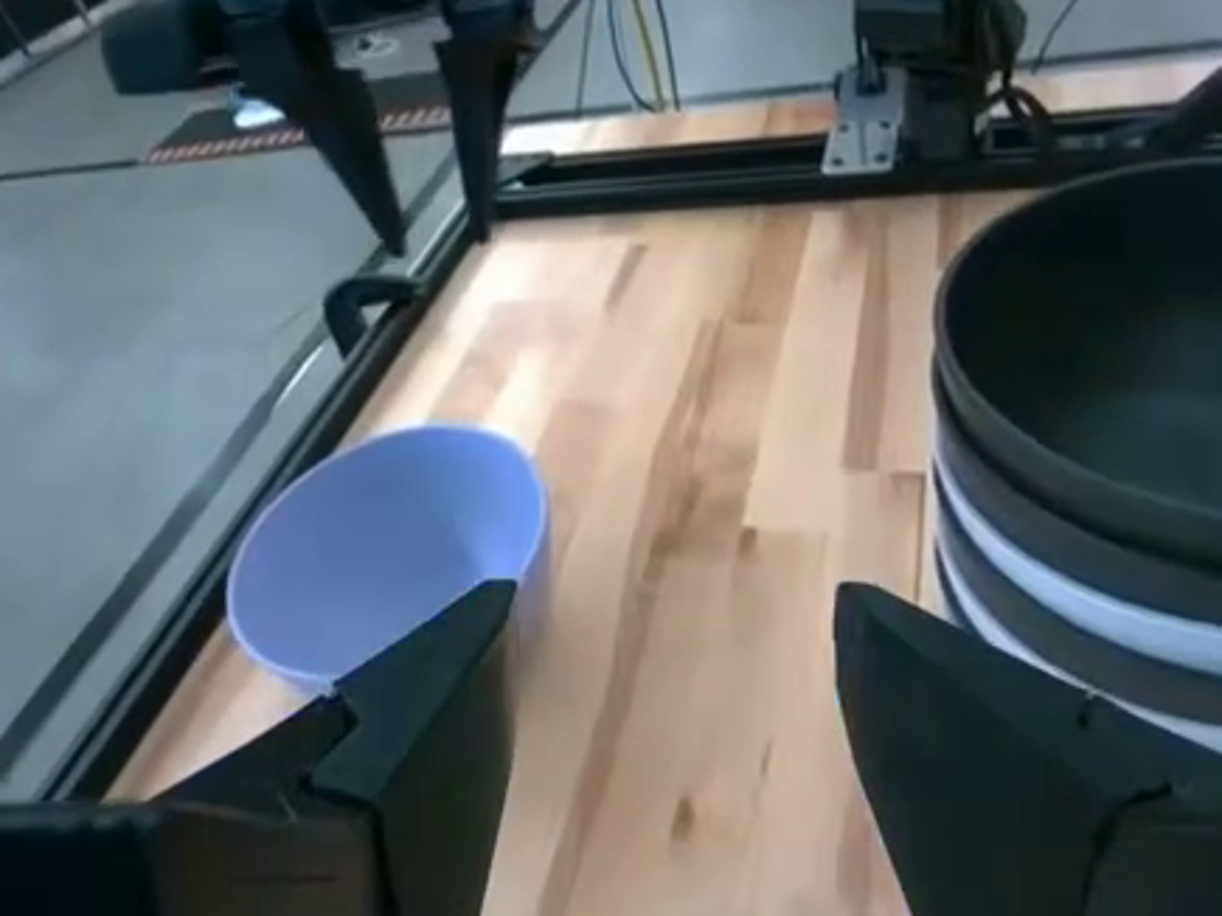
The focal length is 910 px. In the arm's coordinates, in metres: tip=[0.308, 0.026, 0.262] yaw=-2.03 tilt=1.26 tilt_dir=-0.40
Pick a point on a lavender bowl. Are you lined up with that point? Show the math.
Lavender bowl: at (391, 535)
Going straight down, the gripper lands: below the image
Offset right in the image ≈ -0.159 m
Offset up in the image ≈ 0.274 m
Image right, in the arm's axes = (cos(yaw), sin(yaw)) = (cos(-2.03), sin(-2.03)) = (-0.443, -0.896)
Image up, in the arm's axes = (-sin(yaw), cos(yaw)) = (0.896, -0.443)
Move = offset right × image right + offset up × image up = -0.159 × (-0.443, -0.896) + 0.274 × (0.896, -0.443) = (0.316, 0.021) m
Target = tip + move = (0.308, 0.026) + (0.316, 0.021) = (0.624, 0.047) m
Length of the move = √(0.316² + 0.021²) = 0.317 m
Lined up (within 0.02 m)? 0.317 ≥ 0.02, so no
